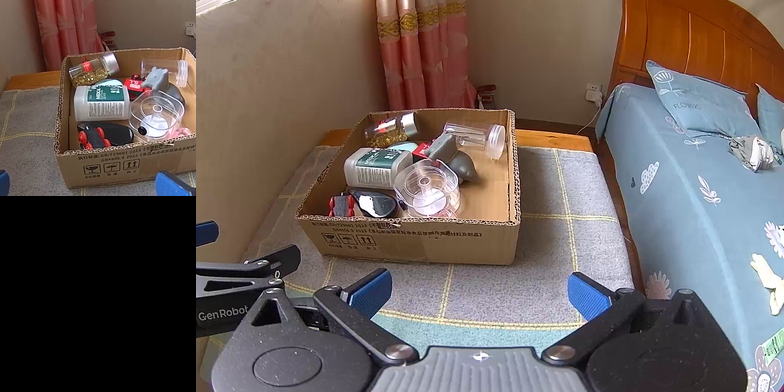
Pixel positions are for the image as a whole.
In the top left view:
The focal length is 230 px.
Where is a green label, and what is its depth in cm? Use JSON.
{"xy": [100, 102], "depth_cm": 33.6}
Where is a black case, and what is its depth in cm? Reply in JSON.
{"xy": [117, 133], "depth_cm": 33.3}
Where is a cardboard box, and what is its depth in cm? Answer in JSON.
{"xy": [149, 161], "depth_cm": 26.9}
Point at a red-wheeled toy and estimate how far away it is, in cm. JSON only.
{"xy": [94, 137], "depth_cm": 32.6}
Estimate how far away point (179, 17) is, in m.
1.305
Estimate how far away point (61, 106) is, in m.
0.325
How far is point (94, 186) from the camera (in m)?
0.302
